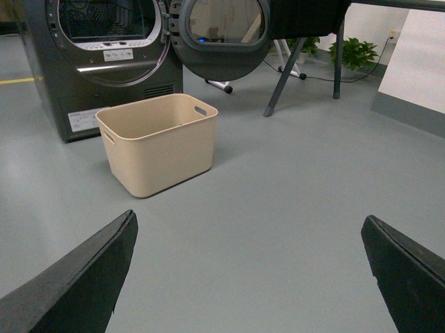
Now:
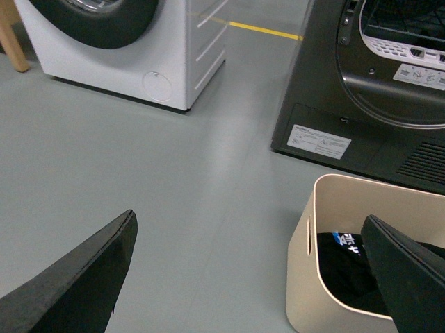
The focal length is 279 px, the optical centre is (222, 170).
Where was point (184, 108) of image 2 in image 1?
hidden
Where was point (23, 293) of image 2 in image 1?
on the gripper
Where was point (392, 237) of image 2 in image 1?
on the gripper
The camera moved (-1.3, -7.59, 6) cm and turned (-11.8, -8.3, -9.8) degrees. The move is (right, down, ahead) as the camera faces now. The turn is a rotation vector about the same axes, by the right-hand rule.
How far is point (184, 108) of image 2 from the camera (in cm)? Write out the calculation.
Match in image 1: hidden, so can't triangulate
Depth ≈ 102.1 cm
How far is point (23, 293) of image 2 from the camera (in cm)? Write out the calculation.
Match in image 1: it moves with the camera, so can't triangulate
Depth ≈ 6.1 cm
